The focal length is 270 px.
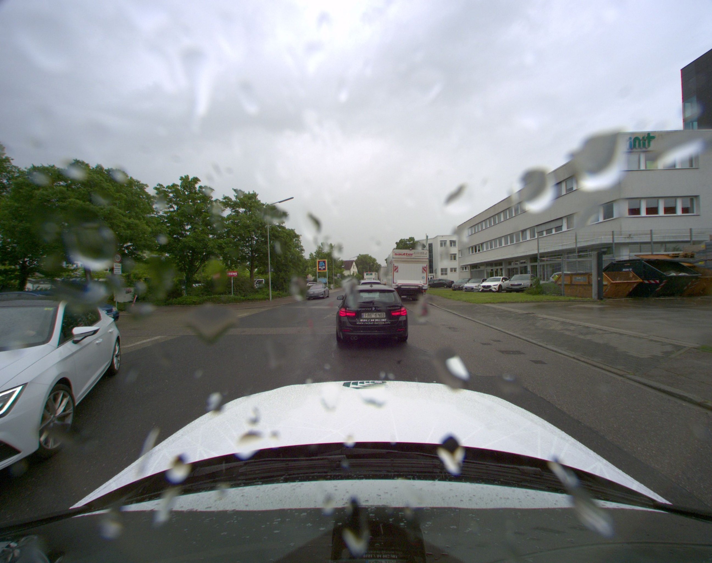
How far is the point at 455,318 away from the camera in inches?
425

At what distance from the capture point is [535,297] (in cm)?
1587

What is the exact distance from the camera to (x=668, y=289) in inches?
547

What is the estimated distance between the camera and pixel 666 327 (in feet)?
22.9

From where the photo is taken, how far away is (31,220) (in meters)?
12.8

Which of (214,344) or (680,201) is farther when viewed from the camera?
(680,201)

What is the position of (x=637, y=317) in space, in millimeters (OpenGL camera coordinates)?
(8800, -1180, -8474)

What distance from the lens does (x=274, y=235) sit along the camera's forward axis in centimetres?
2545

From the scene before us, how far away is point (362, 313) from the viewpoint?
223 inches

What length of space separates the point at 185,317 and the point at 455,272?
66.8 metres

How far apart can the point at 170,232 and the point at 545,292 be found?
87.3ft

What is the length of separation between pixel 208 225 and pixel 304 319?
15166mm

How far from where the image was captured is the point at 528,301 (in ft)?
47.2

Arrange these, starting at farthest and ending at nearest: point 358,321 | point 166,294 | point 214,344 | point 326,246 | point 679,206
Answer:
1. point 326,246
2. point 679,206
3. point 166,294
4. point 214,344
5. point 358,321

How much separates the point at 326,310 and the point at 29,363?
38.8 feet

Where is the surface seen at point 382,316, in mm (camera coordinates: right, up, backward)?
(484, -804, -5952)

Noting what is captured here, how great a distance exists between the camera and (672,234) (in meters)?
20.9

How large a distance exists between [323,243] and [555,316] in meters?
61.4

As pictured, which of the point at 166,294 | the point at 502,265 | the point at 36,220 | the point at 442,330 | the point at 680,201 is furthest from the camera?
the point at 502,265

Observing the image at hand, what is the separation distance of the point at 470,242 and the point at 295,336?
1950 inches

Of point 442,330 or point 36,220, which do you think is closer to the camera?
point 442,330

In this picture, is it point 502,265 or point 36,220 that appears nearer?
point 36,220

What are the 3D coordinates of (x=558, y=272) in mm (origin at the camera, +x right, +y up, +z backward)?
(12026, 477, -16208)
